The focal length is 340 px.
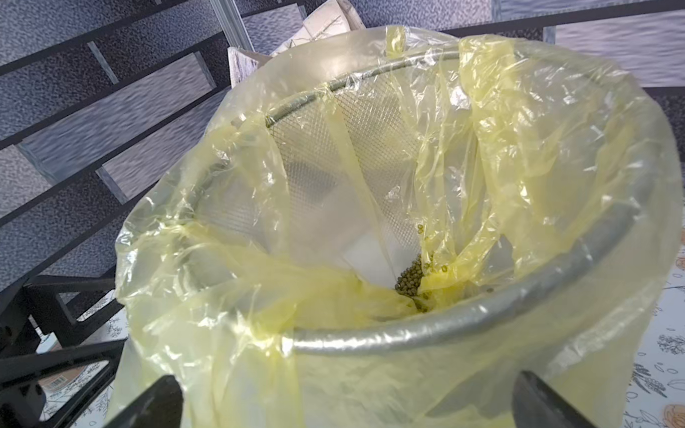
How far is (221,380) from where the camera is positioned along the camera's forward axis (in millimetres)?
112

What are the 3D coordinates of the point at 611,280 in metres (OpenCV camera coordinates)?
(0.080, 0.018, 0.100)

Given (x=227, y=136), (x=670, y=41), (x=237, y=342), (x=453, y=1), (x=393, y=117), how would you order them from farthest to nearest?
(x=453, y=1)
(x=670, y=41)
(x=393, y=117)
(x=227, y=136)
(x=237, y=342)

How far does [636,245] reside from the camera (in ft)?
0.332

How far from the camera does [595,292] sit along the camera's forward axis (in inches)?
3.93

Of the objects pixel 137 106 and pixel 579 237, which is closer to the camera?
pixel 579 237

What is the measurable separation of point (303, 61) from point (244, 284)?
194 millimetres

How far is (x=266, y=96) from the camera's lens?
0.261 meters

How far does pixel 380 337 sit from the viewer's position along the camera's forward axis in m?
0.102

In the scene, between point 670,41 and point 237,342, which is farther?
point 670,41

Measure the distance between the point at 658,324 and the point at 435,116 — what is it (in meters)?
0.294

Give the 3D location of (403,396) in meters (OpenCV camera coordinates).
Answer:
(0.019, 0.053, 0.108)

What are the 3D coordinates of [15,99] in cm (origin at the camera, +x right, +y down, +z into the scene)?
(-52.0, -17.1, 52.5)

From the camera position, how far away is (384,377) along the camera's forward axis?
0.347ft

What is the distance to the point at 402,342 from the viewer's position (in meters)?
0.100

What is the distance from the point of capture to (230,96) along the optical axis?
0.260 m

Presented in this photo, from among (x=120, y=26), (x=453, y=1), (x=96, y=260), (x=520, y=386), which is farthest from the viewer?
(x=96, y=260)

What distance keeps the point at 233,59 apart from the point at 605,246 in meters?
0.463

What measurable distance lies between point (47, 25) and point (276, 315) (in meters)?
0.697

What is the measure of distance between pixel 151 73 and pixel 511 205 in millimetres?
717

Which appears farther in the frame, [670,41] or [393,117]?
[670,41]

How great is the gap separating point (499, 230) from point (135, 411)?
9.35 inches

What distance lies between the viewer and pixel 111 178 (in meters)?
0.654
